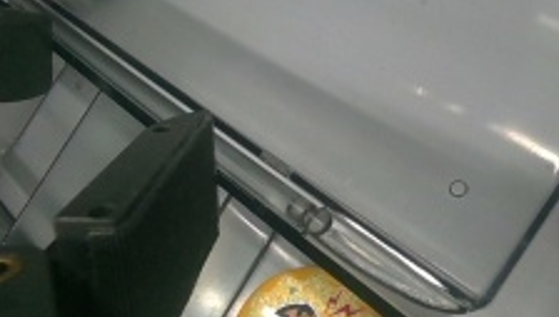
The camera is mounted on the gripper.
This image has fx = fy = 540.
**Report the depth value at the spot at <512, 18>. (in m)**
Roughly 0.126 m from the viewpoint.

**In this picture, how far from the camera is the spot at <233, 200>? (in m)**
Looks like 0.153 m.

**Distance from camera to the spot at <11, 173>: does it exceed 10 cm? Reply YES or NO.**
YES.

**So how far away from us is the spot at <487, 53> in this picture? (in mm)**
It's roughly 127 mm from the lens.

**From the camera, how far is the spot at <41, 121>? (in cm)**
It's about 20.9 cm away.

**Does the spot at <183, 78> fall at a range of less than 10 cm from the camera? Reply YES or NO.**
NO.

